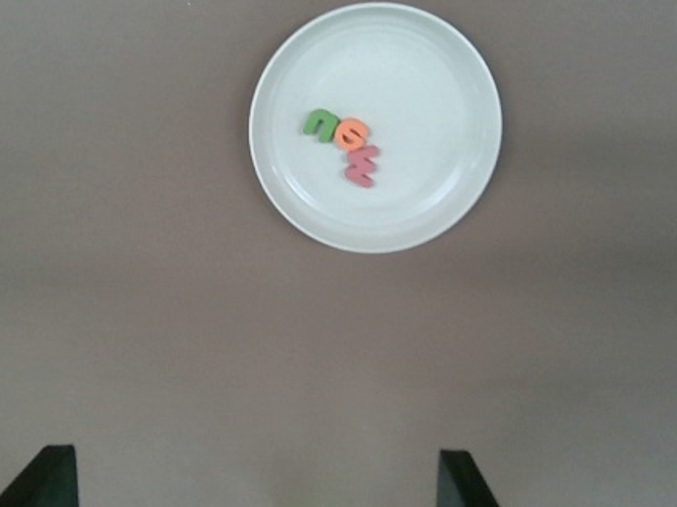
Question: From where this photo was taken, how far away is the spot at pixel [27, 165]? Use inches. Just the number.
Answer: 20.7

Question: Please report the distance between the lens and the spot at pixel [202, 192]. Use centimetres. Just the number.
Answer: 53.2

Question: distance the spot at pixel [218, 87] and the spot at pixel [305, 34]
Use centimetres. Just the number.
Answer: 9.0

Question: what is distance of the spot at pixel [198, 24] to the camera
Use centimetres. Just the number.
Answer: 47.9

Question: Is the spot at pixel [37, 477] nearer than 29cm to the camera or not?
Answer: yes

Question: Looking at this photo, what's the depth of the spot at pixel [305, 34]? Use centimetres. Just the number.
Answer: 45.6

